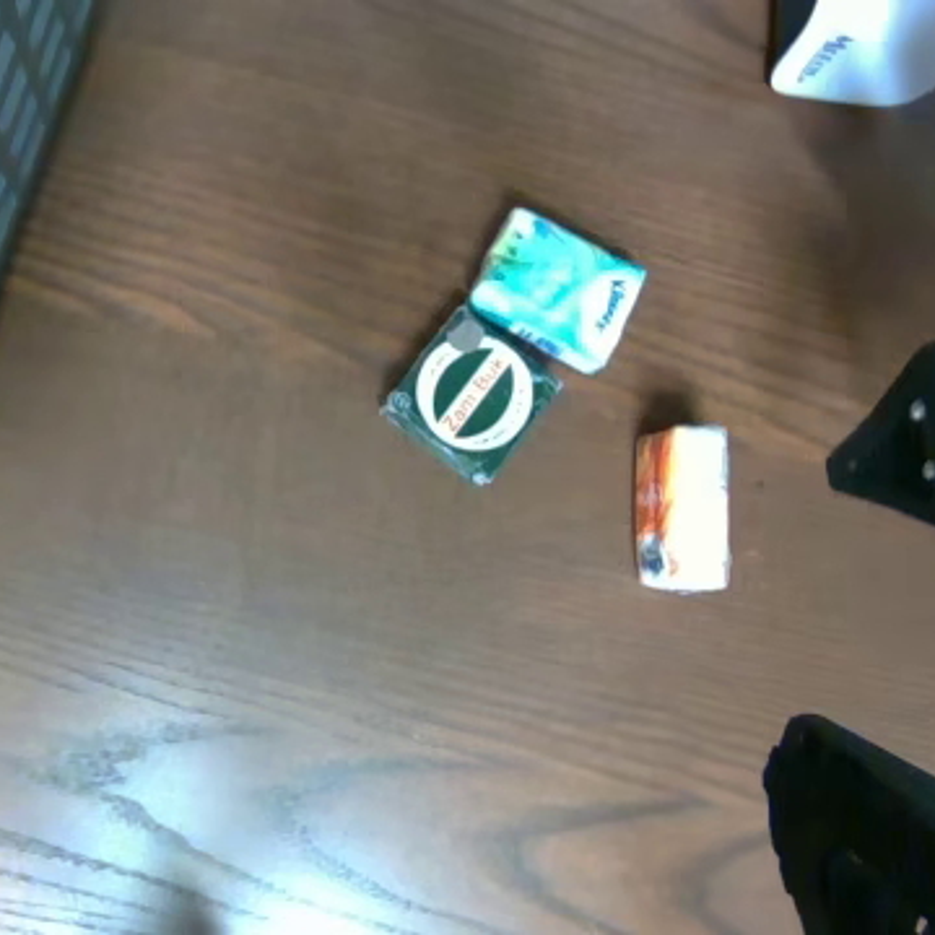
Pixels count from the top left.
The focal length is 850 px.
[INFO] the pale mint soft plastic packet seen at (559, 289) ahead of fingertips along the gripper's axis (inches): 12.9
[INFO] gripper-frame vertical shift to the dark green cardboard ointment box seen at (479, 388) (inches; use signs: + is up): -2.8
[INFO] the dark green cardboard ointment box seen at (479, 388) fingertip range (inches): 12.6
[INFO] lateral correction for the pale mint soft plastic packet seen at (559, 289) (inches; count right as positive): 3.8
